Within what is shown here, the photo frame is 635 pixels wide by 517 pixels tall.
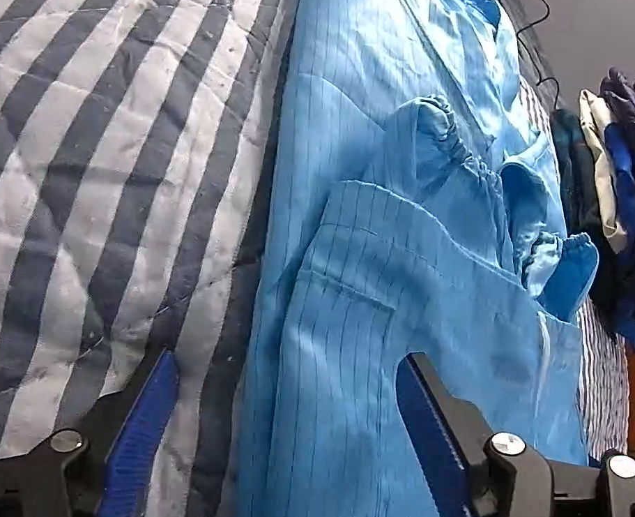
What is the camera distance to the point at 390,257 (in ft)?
0.497

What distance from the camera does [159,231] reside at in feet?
0.389

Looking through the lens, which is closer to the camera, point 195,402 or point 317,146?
point 195,402

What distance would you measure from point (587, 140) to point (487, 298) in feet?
1.547

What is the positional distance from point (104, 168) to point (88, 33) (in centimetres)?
5.2

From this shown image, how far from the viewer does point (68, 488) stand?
0.059m

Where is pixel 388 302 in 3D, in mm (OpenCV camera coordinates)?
(25, 15, 149)

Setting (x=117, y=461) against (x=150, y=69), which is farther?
(x=150, y=69)

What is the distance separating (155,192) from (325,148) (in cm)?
7.1

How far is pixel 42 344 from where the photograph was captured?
88 millimetres

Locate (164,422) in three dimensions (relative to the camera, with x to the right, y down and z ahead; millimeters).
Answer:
(-38, 42, 98)

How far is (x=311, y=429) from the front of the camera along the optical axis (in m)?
0.117

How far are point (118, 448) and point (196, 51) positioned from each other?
0.451 feet

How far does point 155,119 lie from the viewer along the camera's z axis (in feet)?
0.411

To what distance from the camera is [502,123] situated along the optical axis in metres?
0.343

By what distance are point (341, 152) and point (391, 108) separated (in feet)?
0.188

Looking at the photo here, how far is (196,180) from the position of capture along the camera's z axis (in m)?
0.131

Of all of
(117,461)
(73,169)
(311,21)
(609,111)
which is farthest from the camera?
(609,111)

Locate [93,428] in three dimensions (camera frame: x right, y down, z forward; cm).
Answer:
(-4.6, 3.6, 7.5)

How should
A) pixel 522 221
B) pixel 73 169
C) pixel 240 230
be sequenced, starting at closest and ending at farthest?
pixel 73 169
pixel 240 230
pixel 522 221

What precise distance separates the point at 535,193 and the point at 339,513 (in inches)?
10.35

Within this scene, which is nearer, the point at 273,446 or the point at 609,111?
the point at 273,446

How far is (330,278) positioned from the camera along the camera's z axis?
0.461 feet
